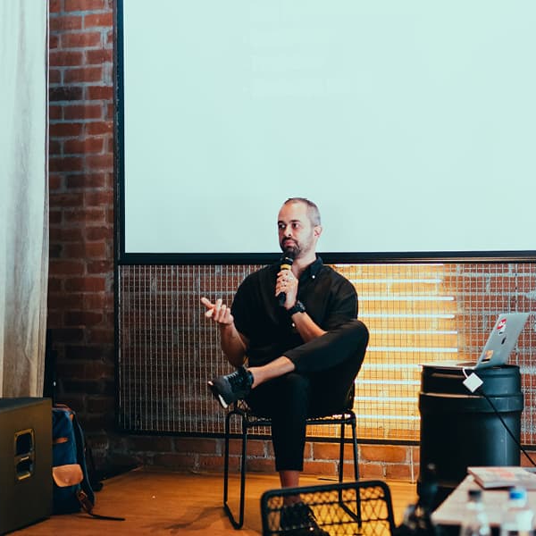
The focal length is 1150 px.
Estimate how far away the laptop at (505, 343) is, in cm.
462.1
